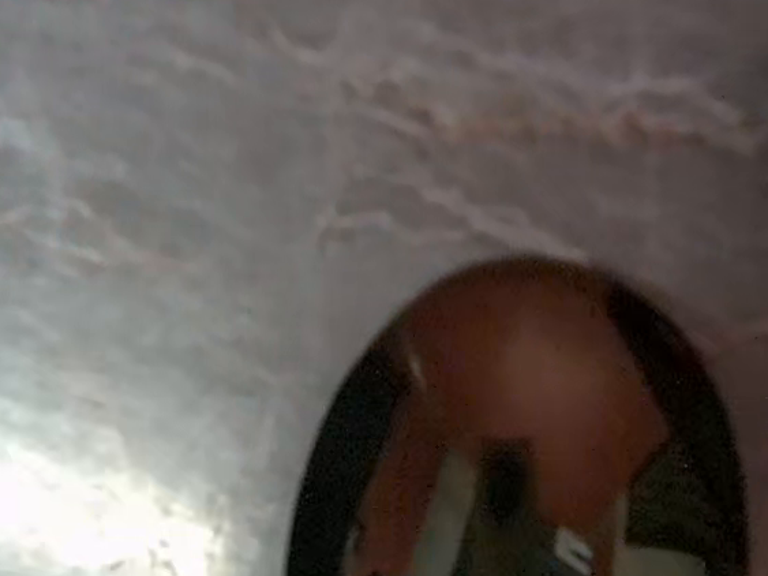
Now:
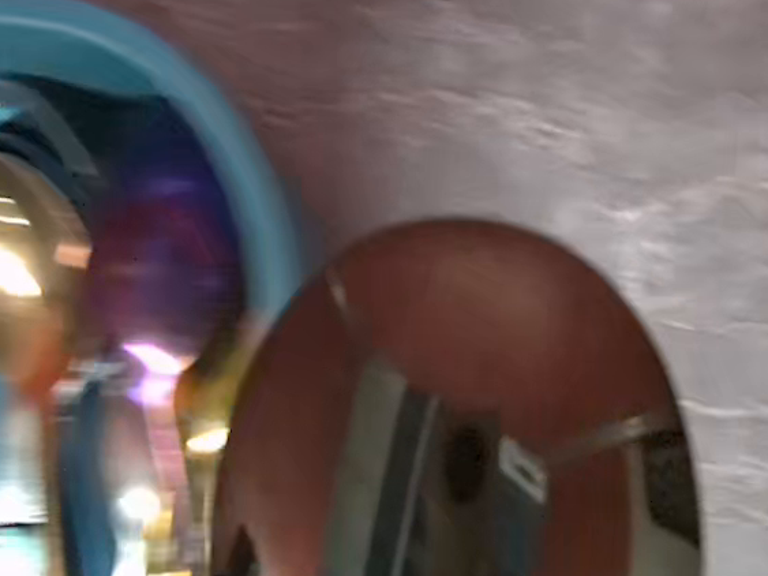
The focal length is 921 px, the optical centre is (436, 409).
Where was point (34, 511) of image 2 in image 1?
out of view
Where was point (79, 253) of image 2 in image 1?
out of view
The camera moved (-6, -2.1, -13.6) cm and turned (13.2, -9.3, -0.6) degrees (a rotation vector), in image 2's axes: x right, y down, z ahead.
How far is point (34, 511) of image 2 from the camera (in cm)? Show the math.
Same point in image 1: out of view, so can't triangulate
Depth by eye ≈ 22.8 cm
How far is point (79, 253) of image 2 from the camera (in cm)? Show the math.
Same point in image 1: out of view, so can't triangulate
Depth by eye ≈ 20.2 cm
